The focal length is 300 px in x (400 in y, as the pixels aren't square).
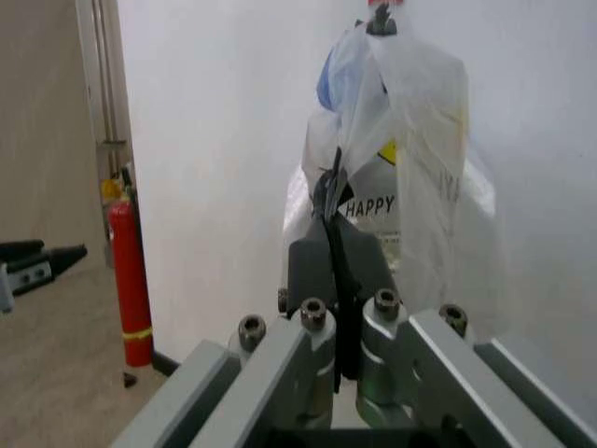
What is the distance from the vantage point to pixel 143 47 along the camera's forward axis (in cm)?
82.4

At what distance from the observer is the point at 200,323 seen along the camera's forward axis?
32.65 inches

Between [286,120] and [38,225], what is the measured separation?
2055mm

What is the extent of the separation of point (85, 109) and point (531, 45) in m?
2.46

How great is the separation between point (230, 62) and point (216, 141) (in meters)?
0.14

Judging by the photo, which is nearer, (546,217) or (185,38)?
(546,217)

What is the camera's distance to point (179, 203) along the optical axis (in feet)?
2.68

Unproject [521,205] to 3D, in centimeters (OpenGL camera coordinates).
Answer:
(30.6, 2.0, -40.5)

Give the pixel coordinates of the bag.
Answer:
(409, 159)

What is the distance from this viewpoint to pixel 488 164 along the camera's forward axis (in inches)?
16.57

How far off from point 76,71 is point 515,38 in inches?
96.29

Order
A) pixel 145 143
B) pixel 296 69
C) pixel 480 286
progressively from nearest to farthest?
1. pixel 480 286
2. pixel 296 69
3. pixel 145 143

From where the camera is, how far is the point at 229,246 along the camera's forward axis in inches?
28.64

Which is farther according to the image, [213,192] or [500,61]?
[213,192]

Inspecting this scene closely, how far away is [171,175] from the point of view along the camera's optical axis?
823 millimetres

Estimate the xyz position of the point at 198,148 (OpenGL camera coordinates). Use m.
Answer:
(-0.243, 0.143, -0.749)

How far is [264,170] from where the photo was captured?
2.110 ft

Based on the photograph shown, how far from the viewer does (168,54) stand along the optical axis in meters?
0.77
